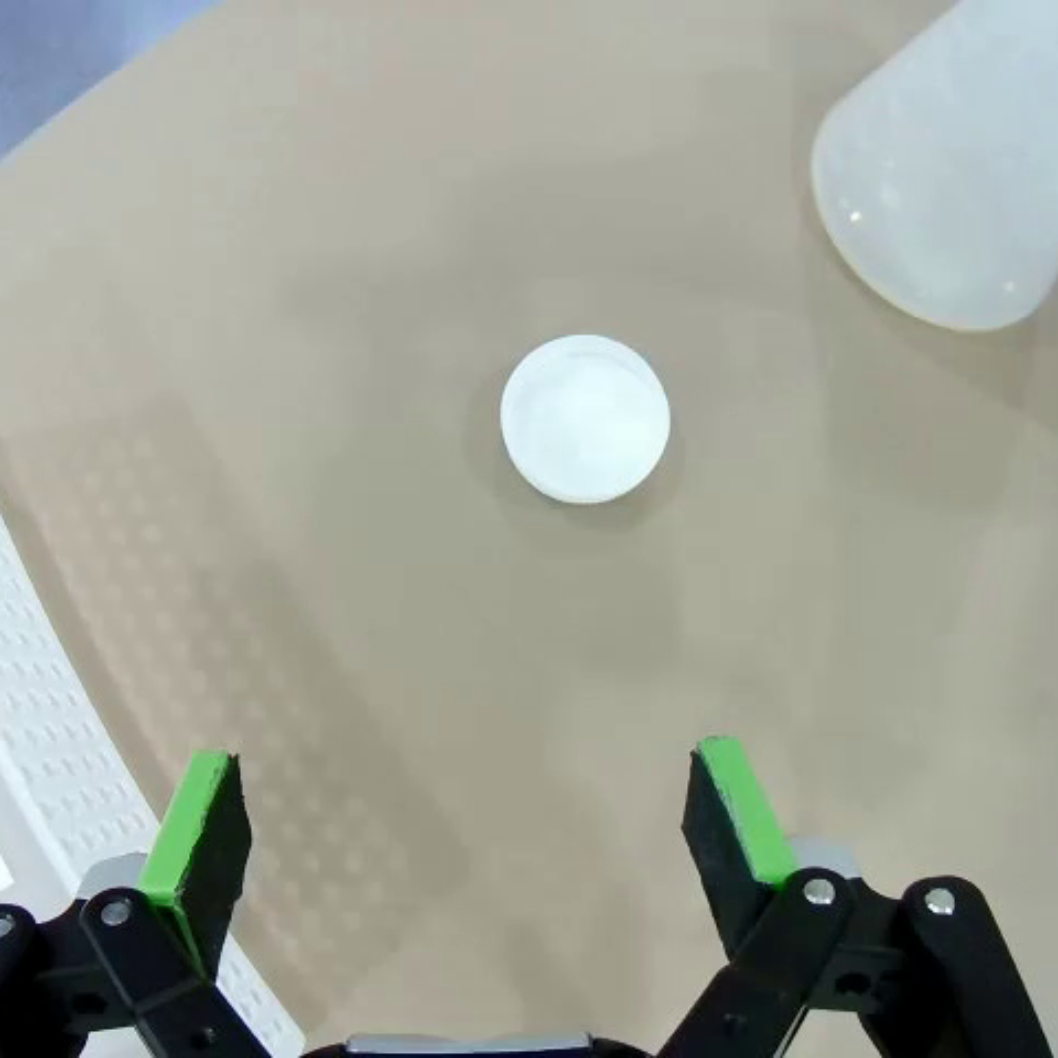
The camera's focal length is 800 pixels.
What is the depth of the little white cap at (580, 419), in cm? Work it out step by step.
Actual span ≈ 5.4 cm
Edges: (501, 419), (668, 419)
Span in pixels = 668 - 501 = 167 px
Distance = focal length * actual span / span in pixels = 800 * 5.4 / 167 = 25.9 cm
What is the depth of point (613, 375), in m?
0.25
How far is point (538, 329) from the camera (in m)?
0.26
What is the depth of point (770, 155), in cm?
26.1
